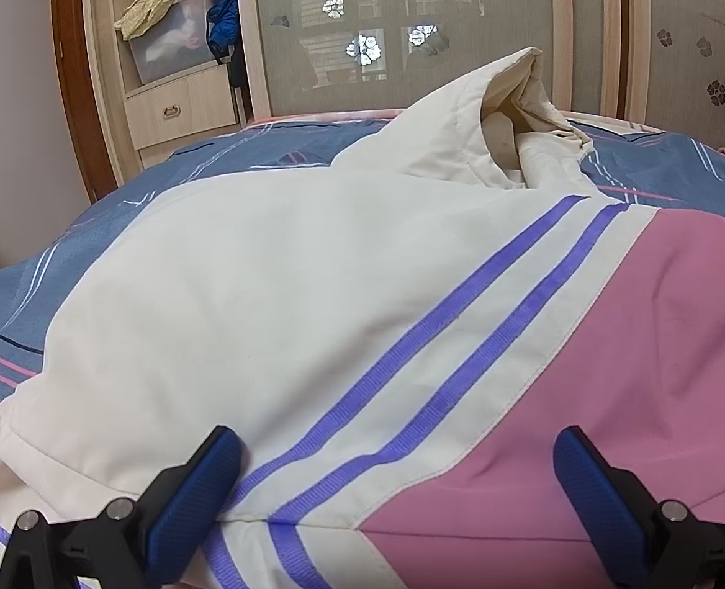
Compare the depth of point x=225, y=568 and point x=640, y=377. Which is farther? Point x=640, y=377
Point x=406, y=13 closer than point x=308, y=388? Write 1 for yes and 0 for no. 0
From the camera, how far is point x=241, y=339? 127 millimetres
Which object has the greater depth, point x=293, y=442 or point x=270, y=28? Point x=270, y=28
Distance, point x=241, y=339 to point x=308, y=388? 31 millimetres
how far between point x=225, y=568 and point x=293, y=442 44 millimetres
